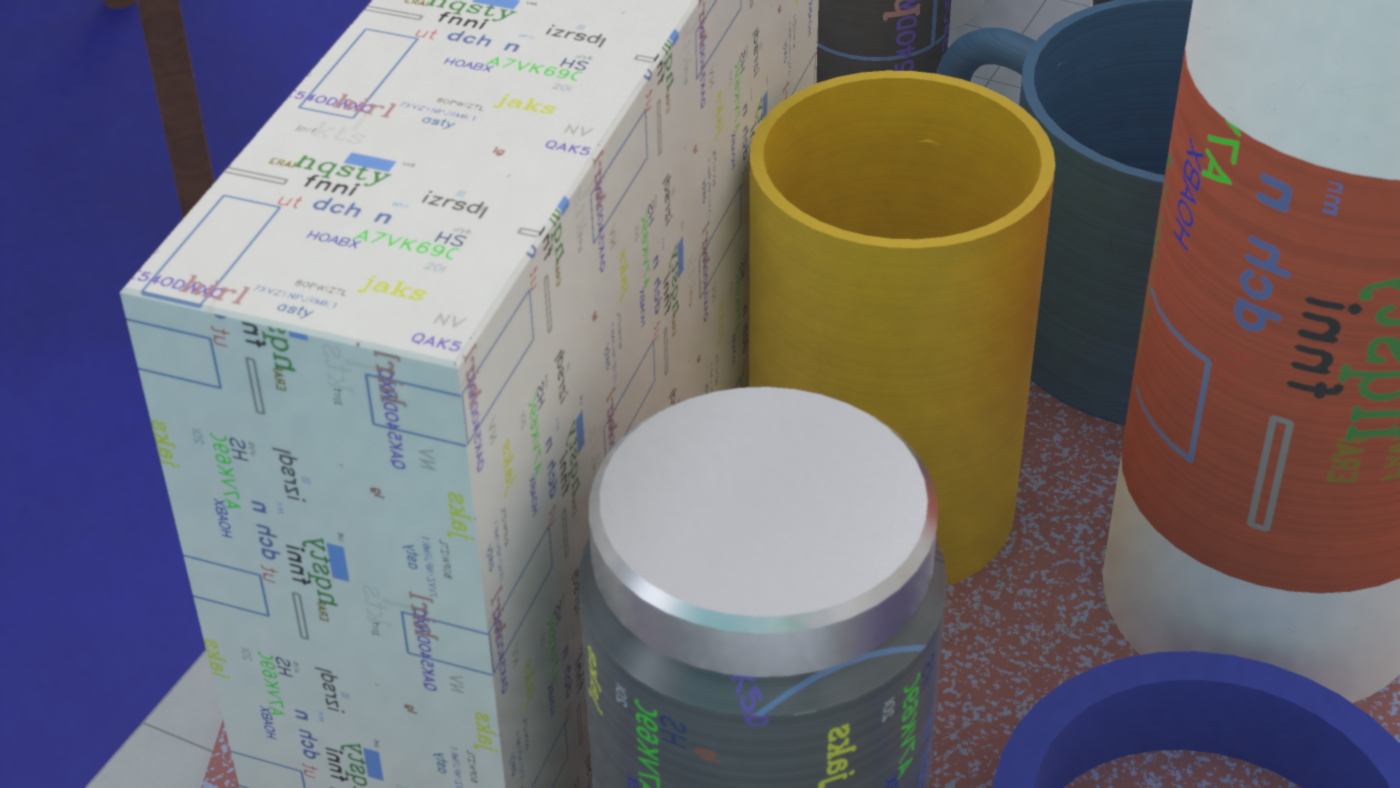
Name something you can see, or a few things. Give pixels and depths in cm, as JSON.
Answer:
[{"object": "jar", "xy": [762, 599], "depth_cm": 36.9}]

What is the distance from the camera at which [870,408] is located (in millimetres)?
490

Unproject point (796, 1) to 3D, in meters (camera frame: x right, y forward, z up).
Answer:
(0.022, 0.503, 0.090)

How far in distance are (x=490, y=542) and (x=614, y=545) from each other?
2.2cm

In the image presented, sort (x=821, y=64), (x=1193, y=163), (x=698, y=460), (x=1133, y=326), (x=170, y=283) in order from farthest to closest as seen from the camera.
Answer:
1. (x=821, y=64)
2. (x=1133, y=326)
3. (x=1193, y=163)
4. (x=698, y=460)
5. (x=170, y=283)

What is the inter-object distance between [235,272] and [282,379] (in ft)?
0.065

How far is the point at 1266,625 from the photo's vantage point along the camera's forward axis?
0.484 meters

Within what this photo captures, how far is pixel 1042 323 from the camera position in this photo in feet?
1.882

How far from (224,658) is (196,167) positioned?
119.0cm

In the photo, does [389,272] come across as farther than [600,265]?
No

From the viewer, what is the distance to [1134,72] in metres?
0.598

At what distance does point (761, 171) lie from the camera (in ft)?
1.576

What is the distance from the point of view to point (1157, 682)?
0.477 meters

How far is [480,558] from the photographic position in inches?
14.90

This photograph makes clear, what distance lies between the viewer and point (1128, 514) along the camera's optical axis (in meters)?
0.502

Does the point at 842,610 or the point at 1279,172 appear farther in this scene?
the point at 1279,172

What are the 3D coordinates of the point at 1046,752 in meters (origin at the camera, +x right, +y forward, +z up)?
(0.073, 0.464, -0.076)

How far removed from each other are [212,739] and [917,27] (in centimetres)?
28.3
